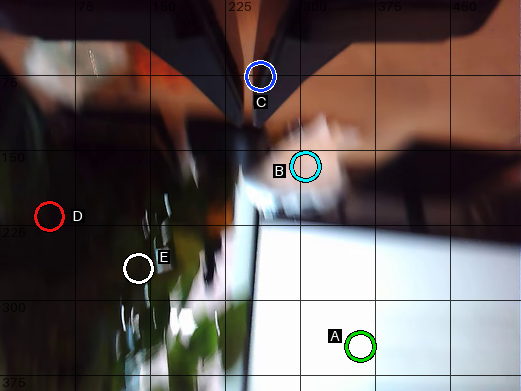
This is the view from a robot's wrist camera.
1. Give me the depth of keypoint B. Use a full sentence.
The distance between the lens and keypoint B is 45.9 cm.
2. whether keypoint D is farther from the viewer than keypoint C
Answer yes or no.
Yes.
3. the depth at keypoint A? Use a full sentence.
Keypoint A sits 41.5 cm from the camera.
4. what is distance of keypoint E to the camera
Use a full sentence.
The camera is separated from keypoint E by 43.9 cm.
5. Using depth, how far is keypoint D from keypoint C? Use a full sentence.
The 3D distance between keypoint D and keypoint C comes to 43.2 cm.
